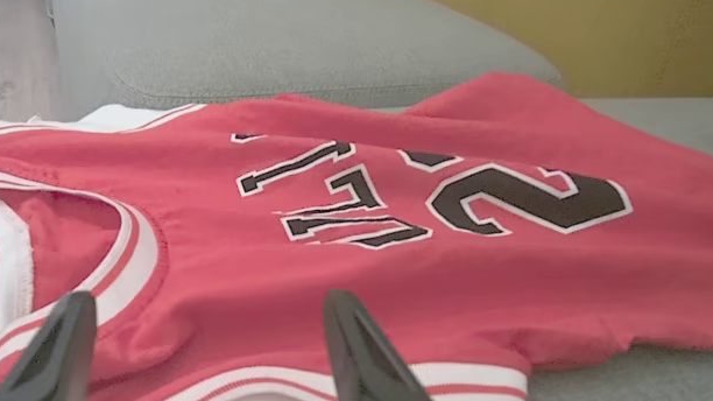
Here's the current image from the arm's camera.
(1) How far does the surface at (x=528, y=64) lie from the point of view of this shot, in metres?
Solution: Roughly 0.747 meters.
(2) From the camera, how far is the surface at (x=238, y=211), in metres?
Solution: Roughly 0.246 meters.
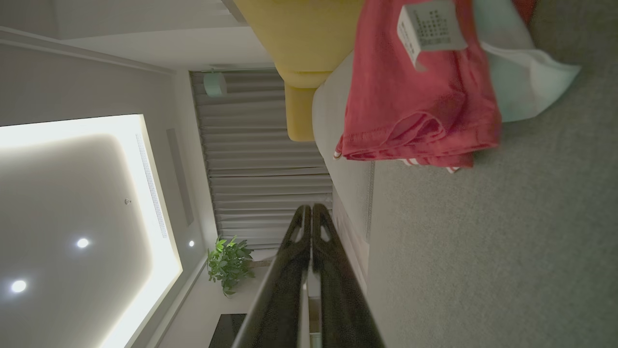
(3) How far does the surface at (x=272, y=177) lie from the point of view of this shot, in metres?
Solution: Roughly 3.900 meters.
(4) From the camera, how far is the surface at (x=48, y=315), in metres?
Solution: Roughly 1.786 meters.
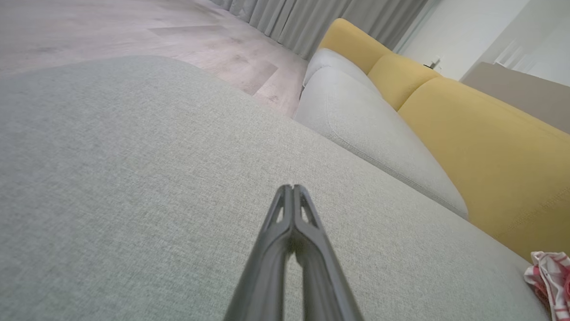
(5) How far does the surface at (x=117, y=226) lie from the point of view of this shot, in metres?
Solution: Roughly 0.142 meters.
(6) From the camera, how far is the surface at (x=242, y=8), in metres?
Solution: Roughly 3.252 meters.
